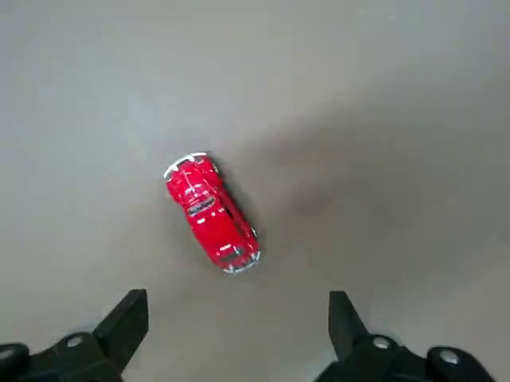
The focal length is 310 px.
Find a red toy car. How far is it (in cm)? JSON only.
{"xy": [220, 227], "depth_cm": 26.0}
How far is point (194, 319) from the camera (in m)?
0.315
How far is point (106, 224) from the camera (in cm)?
29.1
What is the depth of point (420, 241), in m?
0.303
